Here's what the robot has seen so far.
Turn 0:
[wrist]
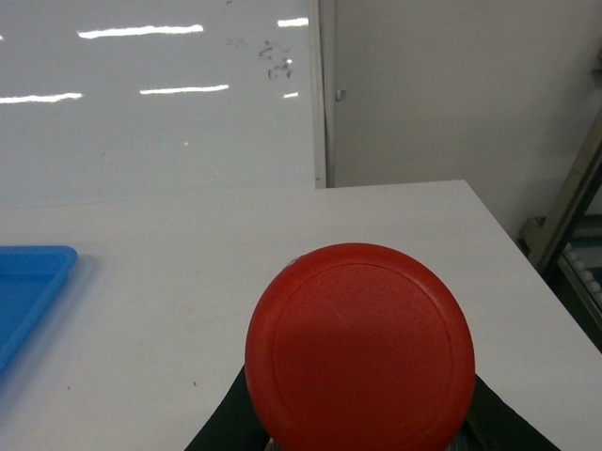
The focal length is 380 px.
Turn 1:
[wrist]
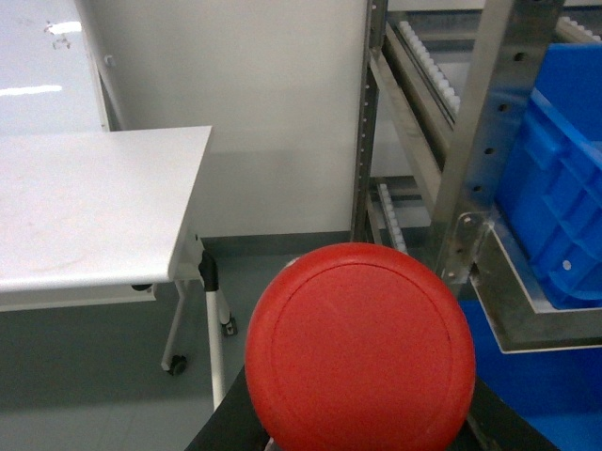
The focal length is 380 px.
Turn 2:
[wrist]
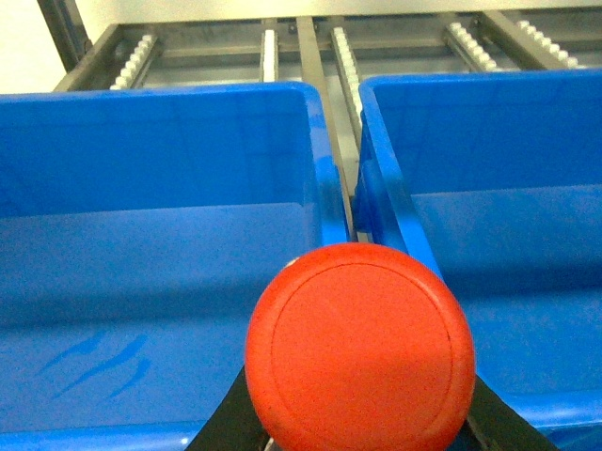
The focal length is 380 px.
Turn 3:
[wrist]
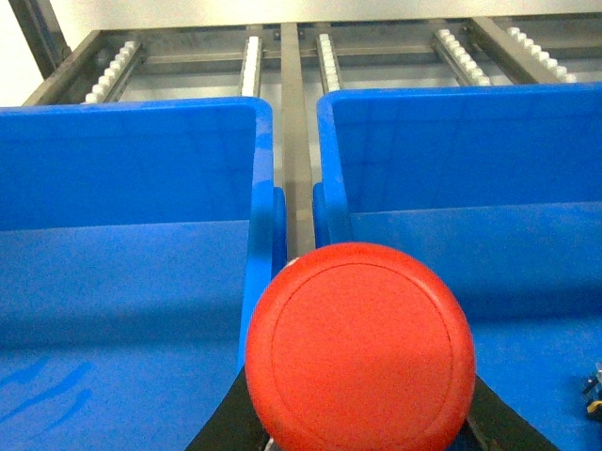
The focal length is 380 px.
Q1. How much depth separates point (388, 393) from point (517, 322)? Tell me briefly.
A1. It's 0.320 m farther away.

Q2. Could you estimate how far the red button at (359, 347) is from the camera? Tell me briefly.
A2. 0.062 m, roughly.

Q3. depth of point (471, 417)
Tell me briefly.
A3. It's about 0.064 m away.

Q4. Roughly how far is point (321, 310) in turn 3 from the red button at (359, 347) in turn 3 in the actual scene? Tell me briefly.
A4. I get 0.009 m.

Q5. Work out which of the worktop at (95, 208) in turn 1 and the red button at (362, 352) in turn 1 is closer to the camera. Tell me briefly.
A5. Going with the red button.

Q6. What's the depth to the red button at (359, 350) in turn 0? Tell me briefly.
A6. Its depth is about 0.063 m.

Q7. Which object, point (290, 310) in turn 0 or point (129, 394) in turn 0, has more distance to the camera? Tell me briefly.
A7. Point (129, 394) in turn 0 lies farther out.

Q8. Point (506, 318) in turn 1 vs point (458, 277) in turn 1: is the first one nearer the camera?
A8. yes

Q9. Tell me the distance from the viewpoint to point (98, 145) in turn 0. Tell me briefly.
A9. Its depth is about 0.627 m.

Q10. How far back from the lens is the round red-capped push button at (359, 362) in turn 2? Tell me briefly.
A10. 0.062 m, roughly.

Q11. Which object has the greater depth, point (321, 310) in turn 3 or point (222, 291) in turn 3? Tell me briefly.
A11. Point (222, 291) in turn 3 is more distant.

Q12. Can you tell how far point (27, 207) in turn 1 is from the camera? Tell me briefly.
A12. It's about 0.655 m away.

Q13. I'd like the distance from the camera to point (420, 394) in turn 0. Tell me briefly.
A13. 0.061 m or so.

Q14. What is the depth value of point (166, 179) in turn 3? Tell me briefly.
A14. Around 0.404 m.

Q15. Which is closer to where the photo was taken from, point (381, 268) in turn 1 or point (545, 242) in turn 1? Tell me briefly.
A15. Pretty sure it's point (381, 268) in turn 1.

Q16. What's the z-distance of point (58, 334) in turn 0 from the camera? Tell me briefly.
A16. 0.428 m, roughly.

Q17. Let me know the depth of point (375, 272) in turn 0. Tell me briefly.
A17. Its depth is about 0.067 m.

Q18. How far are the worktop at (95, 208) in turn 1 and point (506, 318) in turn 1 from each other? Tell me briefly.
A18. Roughly 0.652 m.

